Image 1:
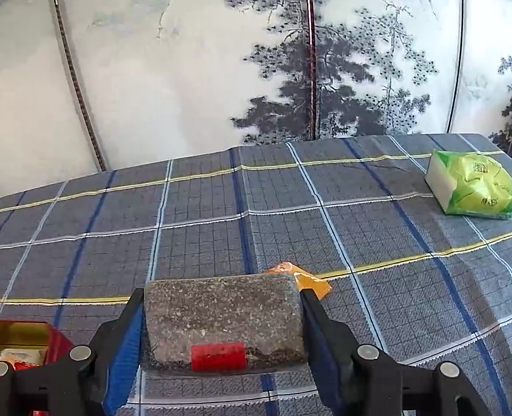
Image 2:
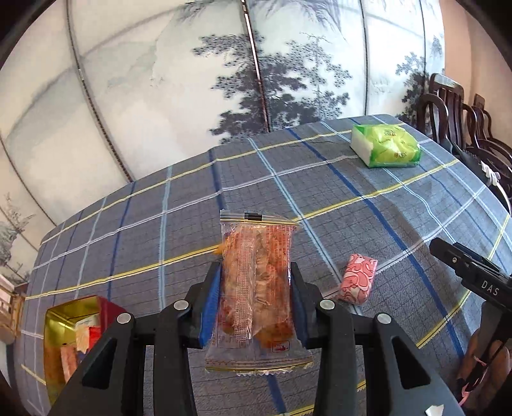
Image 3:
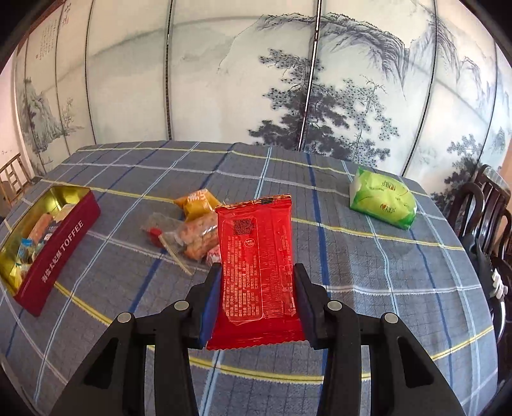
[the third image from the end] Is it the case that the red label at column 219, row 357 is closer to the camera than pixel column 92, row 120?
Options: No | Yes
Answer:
Yes
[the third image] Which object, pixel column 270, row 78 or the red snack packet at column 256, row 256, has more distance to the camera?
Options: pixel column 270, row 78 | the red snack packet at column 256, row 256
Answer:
pixel column 270, row 78
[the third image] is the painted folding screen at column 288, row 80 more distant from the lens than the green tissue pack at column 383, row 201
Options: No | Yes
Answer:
Yes
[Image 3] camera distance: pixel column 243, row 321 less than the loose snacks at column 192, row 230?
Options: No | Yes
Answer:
Yes
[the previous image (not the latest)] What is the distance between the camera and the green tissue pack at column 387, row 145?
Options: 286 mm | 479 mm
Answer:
286 mm
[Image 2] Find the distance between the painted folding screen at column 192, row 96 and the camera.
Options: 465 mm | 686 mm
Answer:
465 mm
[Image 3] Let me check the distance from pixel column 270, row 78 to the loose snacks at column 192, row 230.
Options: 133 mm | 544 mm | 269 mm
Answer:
544 mm
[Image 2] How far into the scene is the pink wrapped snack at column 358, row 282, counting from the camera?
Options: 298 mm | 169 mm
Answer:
169 mm
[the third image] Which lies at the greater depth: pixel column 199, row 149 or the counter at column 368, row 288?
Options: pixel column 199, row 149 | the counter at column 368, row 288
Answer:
pixel column 199, row 149
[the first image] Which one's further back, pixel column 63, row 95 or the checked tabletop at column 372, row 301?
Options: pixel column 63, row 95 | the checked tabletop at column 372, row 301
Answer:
pixel column 63, row 95
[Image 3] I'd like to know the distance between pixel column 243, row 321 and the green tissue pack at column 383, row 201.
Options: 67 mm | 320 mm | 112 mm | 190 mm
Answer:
320 mm
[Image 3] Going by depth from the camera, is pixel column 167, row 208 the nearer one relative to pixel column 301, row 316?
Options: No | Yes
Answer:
No
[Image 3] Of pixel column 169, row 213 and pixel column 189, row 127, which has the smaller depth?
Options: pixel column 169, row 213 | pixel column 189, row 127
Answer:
pixel column 169, row 213
